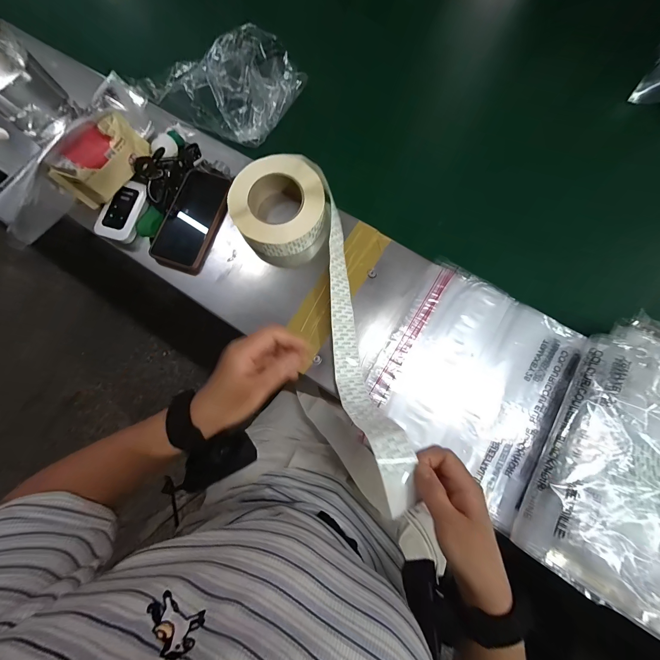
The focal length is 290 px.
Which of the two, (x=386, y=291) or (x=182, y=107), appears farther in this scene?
(x=182, y=107)

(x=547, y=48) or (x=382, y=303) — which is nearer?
(x=382, y=303)

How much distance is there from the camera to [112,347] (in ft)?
3.806

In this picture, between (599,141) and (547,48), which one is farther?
(547,48)

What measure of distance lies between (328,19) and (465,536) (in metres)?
1.215

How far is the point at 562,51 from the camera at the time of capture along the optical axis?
2.527 ft

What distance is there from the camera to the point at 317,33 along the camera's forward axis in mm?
859

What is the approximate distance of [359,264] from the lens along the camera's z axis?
434 millimetres

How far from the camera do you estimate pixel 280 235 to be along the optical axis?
1.331 ft

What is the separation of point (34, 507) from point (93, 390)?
1.120 meters

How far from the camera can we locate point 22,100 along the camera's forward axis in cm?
46.3

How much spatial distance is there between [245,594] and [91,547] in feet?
0.470

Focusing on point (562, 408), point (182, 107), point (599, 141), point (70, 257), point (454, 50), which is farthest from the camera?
point (70, 257)

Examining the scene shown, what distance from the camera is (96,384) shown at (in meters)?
1.135

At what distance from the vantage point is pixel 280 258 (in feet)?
1.448

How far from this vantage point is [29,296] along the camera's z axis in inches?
51.83

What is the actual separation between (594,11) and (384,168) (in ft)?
2.048

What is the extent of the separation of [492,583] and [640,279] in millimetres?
730

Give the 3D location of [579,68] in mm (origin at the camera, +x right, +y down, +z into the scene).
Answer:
(650, -680, 753)

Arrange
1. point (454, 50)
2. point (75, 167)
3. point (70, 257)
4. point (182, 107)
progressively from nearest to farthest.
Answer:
point (75, 167) → point (182, 107) → point (454, 50) → point (70, 257)

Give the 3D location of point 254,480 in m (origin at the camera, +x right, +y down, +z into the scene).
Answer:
(-0.110, 0.221, 0.424)

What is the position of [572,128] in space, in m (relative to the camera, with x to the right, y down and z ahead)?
(0.649, -0.540, 0.775)

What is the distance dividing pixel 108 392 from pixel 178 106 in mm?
1088
